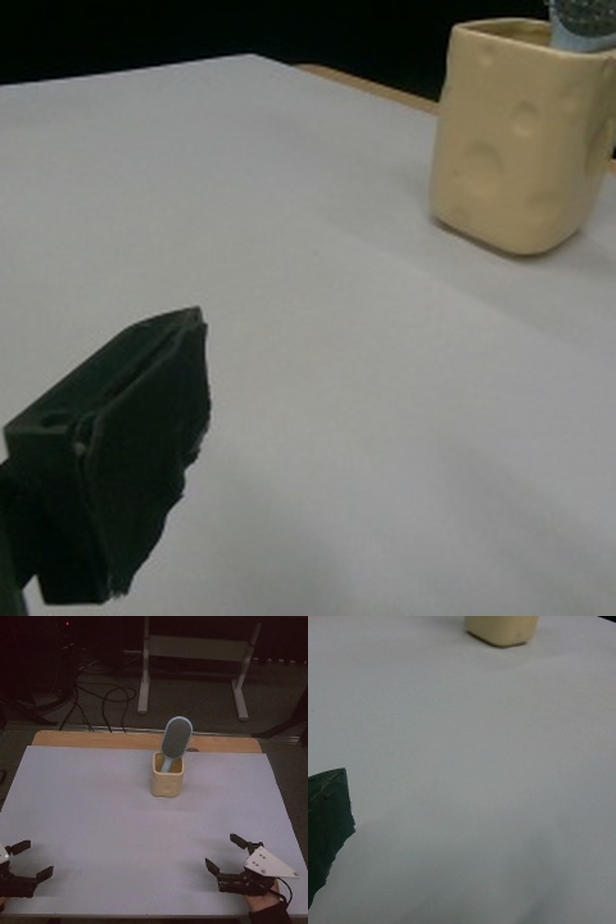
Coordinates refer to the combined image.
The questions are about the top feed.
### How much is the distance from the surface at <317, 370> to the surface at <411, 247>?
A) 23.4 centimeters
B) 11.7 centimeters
B)

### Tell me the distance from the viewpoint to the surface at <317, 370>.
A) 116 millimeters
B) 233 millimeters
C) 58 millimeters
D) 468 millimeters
B)

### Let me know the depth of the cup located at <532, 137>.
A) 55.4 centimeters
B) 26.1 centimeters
B)

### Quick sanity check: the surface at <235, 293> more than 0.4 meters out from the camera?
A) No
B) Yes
A)

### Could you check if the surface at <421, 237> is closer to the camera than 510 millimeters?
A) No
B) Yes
B)

